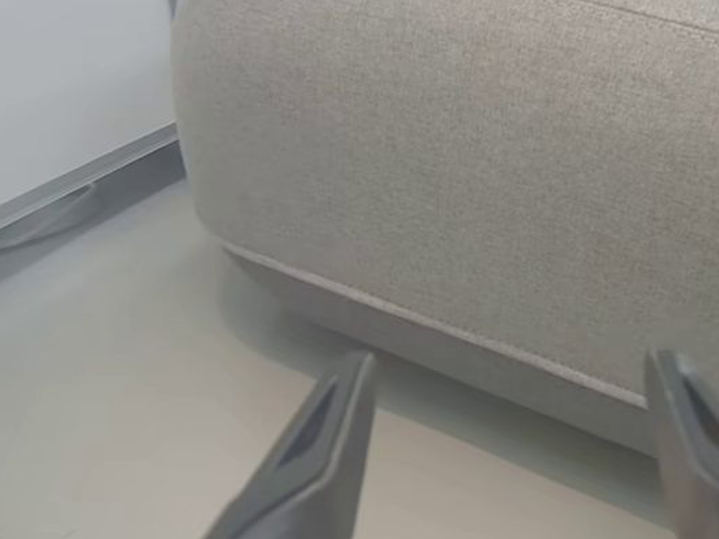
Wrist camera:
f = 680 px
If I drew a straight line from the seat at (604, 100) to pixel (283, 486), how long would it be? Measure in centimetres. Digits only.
28.4
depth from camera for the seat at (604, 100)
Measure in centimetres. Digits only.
31.4
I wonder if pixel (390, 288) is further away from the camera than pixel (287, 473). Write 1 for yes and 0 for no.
1
